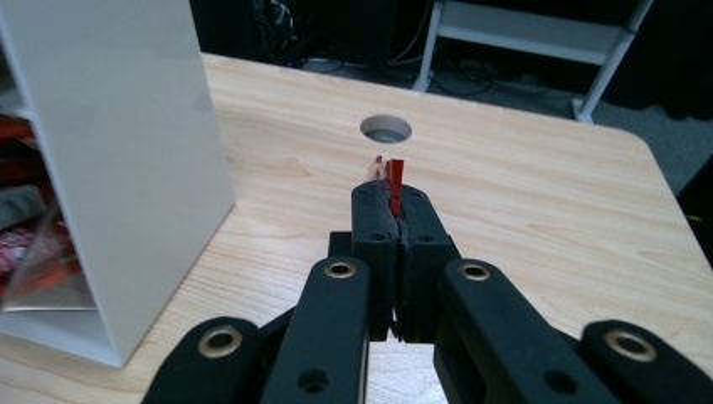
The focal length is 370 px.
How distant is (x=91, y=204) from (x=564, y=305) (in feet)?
0.834

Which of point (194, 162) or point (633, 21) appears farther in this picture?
point (633, 21)

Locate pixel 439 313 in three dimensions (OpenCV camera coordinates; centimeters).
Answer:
(1.8, 2.4, 7.9)

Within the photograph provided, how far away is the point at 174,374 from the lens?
0.168 feet

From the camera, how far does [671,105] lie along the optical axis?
1784 mm

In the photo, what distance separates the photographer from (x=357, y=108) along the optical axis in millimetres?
375

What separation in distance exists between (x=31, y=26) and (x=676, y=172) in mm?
1991

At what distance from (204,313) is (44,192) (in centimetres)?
9.8

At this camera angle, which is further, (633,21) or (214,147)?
(633,21)

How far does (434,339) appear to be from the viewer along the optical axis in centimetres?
8.2

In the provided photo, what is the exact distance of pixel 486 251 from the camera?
0.820 feet

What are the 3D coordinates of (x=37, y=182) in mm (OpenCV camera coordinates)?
(-131, -8, 149)

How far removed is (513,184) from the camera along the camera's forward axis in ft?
0.993

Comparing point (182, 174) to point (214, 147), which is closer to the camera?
point (182, 174)

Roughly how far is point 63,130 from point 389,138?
271mm

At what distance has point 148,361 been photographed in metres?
0.187

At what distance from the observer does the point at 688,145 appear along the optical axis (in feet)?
5.421
